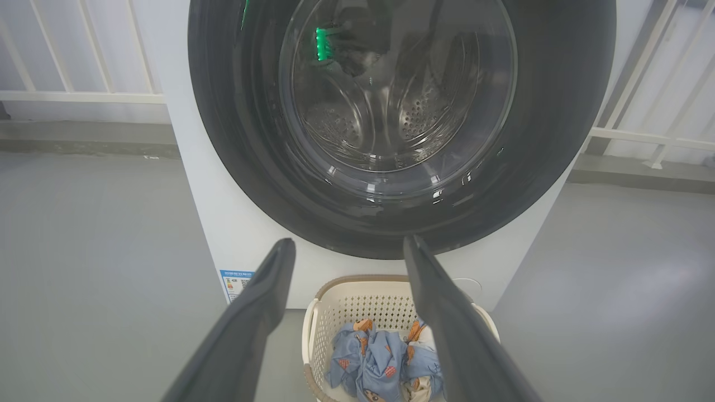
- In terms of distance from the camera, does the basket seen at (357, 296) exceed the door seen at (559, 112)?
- yes
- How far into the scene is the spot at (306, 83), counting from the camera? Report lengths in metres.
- 0.369 m
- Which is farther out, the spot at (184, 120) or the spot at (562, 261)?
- the spot at (562, 261)
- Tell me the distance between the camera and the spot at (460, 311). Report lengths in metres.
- 0.072 m
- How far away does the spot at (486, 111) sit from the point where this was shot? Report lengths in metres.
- 0.381 m
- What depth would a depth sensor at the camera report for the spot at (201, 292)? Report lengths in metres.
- 0.634 m
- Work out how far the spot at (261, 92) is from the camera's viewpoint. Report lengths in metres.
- 0.342 m
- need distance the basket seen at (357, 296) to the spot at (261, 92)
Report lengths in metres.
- 0.392 m
